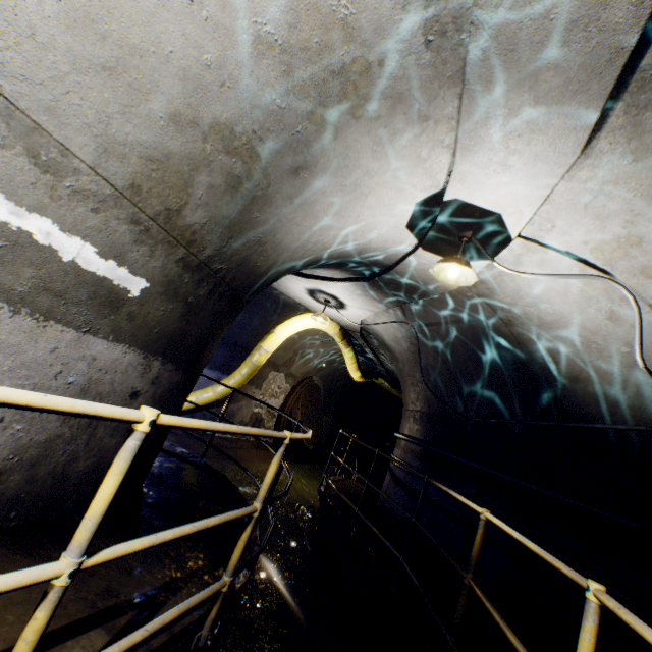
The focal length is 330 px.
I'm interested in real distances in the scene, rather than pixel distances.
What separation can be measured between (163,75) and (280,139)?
2.79 feet

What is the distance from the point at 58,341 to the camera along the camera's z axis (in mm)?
2113

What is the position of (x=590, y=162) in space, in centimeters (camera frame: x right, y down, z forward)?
(192, -119, 237)

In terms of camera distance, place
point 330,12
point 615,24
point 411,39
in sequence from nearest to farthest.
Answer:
point 615,24, point 330,12, point 411,39

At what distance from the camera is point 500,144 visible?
2416mm

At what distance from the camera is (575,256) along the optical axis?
3066 mm

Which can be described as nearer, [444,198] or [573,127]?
[573,127]

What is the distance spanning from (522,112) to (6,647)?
401 centimetres

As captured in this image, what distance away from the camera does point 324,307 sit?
24.1 feet

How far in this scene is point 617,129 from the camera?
2.11m

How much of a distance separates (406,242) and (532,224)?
4.64 ft

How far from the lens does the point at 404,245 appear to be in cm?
425

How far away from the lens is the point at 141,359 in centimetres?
270

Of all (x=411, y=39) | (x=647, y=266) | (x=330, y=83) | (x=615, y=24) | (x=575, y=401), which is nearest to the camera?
(x=615, y=24)

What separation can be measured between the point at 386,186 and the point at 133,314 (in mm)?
2515

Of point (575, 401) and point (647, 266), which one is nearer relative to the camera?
point (647, 266)

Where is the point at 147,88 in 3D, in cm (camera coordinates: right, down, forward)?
(-103, -137, 188)

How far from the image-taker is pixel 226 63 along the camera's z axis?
1.98m

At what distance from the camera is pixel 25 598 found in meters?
1.72

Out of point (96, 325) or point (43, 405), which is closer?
point (43, 405)

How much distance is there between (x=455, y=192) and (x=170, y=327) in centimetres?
285

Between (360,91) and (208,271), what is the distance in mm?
1871

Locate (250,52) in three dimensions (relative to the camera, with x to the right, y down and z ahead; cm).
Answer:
(-46, -166, 198)
